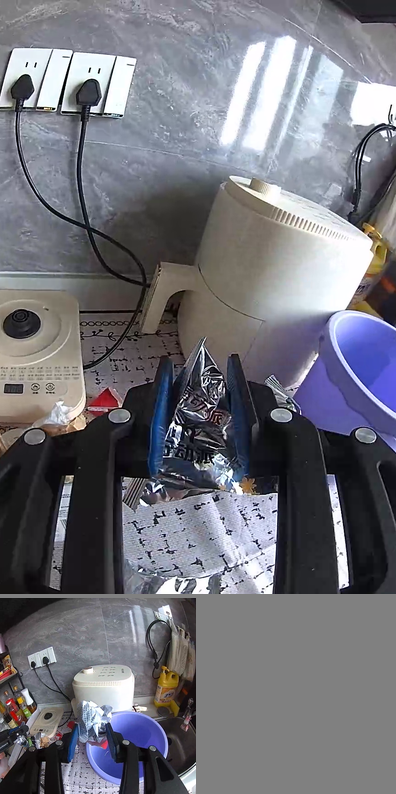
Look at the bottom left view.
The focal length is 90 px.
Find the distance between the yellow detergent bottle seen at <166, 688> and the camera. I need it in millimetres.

~396mm

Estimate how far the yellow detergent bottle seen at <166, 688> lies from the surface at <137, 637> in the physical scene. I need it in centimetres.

~30cm

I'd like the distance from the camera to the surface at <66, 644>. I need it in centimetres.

~37cm

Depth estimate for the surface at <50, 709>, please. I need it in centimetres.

~53cm

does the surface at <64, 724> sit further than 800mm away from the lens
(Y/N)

N

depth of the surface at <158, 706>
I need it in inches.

~18in

